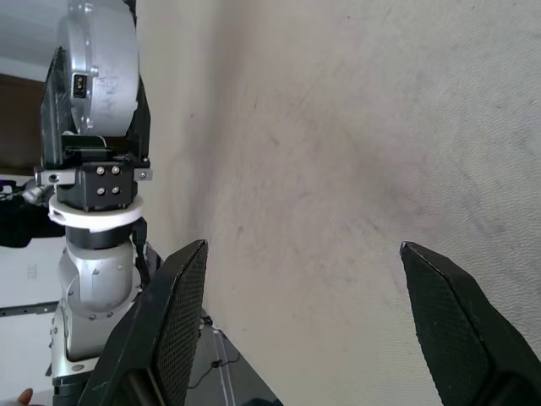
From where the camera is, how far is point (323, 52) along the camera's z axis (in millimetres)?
185

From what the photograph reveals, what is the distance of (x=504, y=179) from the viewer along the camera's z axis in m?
0.105

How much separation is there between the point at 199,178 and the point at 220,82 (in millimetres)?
93

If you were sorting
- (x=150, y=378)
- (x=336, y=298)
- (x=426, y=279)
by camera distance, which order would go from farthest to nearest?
1. (x=336, y=298)
2. (x=426, y=279)
3. (x=150, y=378)

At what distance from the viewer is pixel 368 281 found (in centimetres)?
15.0

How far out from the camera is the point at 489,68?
0.362ft

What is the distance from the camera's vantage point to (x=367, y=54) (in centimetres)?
15.8

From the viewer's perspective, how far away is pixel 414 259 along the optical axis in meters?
0.095

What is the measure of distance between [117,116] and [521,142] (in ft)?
0.666

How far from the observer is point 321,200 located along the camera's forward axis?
0.181 metres

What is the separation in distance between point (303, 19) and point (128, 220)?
0.599ft

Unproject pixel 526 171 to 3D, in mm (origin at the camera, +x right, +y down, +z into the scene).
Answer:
(79, -9, 100)

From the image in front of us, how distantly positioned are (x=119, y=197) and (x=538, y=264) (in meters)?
0.233

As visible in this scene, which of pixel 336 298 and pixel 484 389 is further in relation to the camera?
pixel 336 298

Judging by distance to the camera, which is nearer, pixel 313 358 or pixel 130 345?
pixel 130 345

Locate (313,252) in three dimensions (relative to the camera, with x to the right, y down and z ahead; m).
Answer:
(0.027, 0.029, 0.185)

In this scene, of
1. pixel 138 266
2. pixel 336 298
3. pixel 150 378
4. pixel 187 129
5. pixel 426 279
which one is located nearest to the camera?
pixel 150 378

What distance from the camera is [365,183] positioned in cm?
15.4

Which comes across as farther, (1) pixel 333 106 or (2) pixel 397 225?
(1) pixel 333 106

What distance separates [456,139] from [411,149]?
0.018m

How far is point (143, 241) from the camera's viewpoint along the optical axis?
0.283 m

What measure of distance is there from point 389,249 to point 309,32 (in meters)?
0.136

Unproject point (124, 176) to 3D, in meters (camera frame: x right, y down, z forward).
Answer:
(-0.100, -0.018, 0.237)
